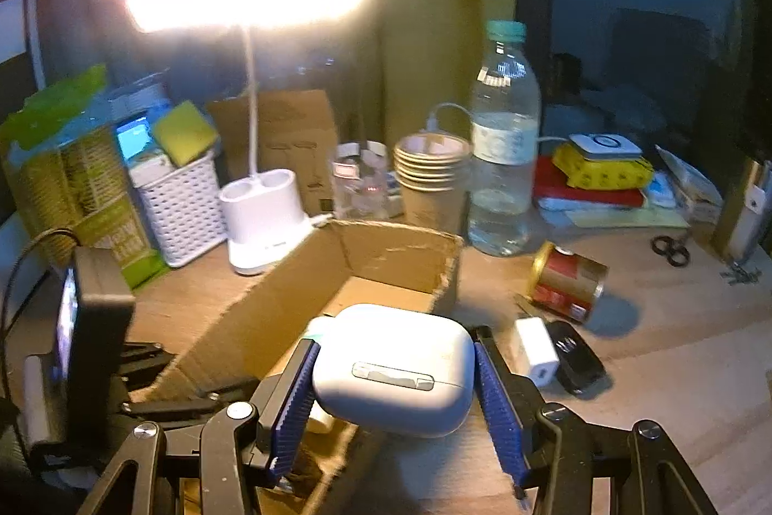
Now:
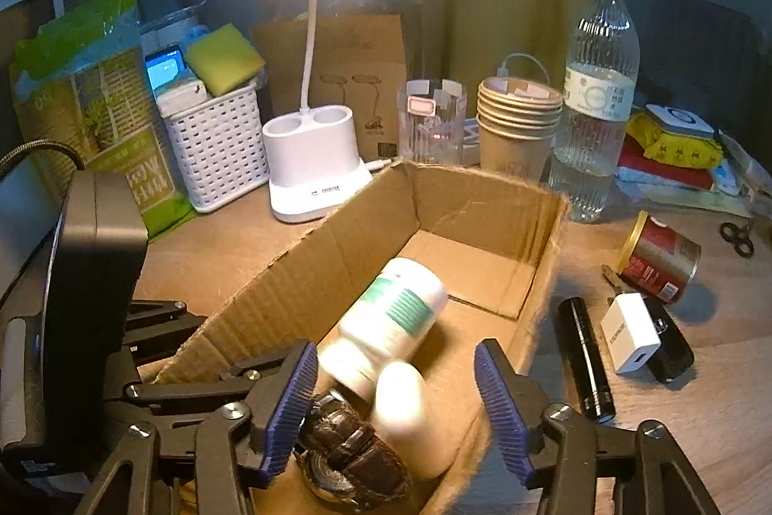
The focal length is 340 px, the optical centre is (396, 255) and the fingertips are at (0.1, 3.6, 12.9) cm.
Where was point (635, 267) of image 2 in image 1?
[542, 294]
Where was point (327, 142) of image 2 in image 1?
[274, 203]
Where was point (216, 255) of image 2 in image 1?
[186, 304]
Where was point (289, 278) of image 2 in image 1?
[239, 323]
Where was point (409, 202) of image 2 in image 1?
[338, 254]
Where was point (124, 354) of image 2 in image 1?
[118, 381]
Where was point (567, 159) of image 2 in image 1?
[482, 201]
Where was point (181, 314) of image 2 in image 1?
[159, 352]
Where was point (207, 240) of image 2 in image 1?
[178, 291]
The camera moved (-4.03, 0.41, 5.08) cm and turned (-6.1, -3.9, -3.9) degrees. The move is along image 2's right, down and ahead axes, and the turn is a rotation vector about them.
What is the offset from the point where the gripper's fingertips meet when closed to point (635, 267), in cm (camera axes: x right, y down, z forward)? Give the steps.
Match in image 1: (542, 294)
Lens distortion: too large to triangulate
Depth ≈ 20.8 cm
Right of the camera ≈ 17.9 cm
Down from the camera ≈ 0.9 cm
Offset = (right, down, depth) - fingertips = (17.9, 0.9, 20.8) - (0.1, 3.6, 12.9) = (17.8, -2.7, 7.9) cm
Between the fingers? no
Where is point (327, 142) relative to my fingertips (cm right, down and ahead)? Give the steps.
Match in image 1: (274, 203)
Lens distortion: too large to triangulate
Depth ≈ 30.7 cm
Right of the camera ≈ -6.5 cm
Down from the camera ≈ -10.8 cm
Offset = (right, down, depth) - fingertips = (-6.5, -10.8, 30.7) - (0.1, 3.6, 12.9) = (-6.6, -14.4, 17.8) cm
Between the fingers? no
